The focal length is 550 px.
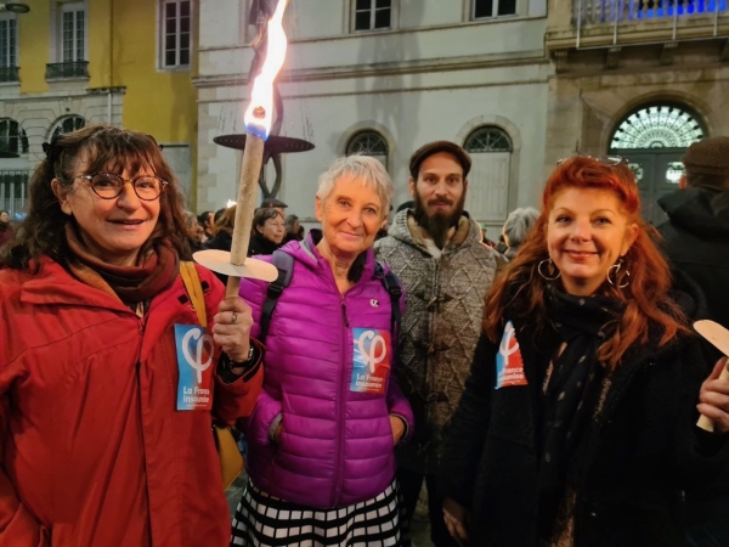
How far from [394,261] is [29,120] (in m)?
20.1

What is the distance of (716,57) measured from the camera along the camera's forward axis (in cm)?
1076

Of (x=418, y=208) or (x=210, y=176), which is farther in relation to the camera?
(x=210, y=176)

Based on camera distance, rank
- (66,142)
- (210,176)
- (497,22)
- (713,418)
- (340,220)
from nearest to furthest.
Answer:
(713,418) → (66,142) → (340,220) → (497,22) → (210,176)

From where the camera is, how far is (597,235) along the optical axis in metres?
1.73

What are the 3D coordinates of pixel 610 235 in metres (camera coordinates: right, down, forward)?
(0.78, -0.12, 1.74)

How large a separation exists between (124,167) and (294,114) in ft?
44.7

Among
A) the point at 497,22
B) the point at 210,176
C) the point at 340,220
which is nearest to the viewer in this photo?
the point at 340,220

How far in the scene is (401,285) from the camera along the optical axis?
97.3 inches

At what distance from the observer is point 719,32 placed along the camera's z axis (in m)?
10.5

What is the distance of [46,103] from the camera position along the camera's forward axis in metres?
18.2

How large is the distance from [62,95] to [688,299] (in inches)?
810

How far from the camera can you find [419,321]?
8.70 feet

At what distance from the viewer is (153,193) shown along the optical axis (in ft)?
5.55

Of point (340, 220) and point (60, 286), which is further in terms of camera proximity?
point (340, 220)

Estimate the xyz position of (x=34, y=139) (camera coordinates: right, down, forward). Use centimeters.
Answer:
(-1109, -451, 1845)

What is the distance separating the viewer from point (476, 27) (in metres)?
13.0

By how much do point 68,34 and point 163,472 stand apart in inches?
813

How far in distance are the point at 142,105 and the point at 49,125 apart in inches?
144

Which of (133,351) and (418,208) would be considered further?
(418,208)

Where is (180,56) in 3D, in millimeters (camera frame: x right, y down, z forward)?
(-5660, -6669, 16875)

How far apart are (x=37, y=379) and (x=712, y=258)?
8.16 feet

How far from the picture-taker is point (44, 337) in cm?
148
